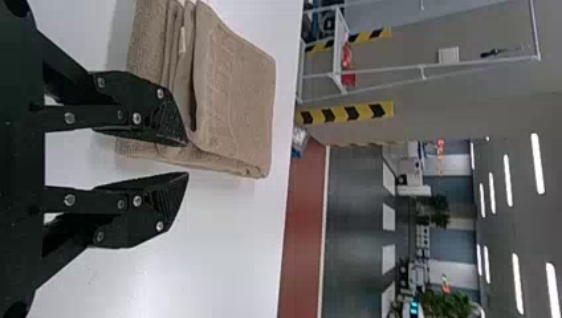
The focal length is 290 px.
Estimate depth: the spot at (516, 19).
Somewhere near 180cm.
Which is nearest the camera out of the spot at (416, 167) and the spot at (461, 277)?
The spot at (416, 167), it seems.
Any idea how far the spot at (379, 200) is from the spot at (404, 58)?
The distance is about 429cm.
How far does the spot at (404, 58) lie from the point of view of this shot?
208cm, roughly.
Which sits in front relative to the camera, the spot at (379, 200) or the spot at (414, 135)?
The spot at (414, 135) is nearer.
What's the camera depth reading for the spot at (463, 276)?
Somewhere near 1039cm.
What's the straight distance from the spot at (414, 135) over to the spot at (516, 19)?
Straight line: 103cm.
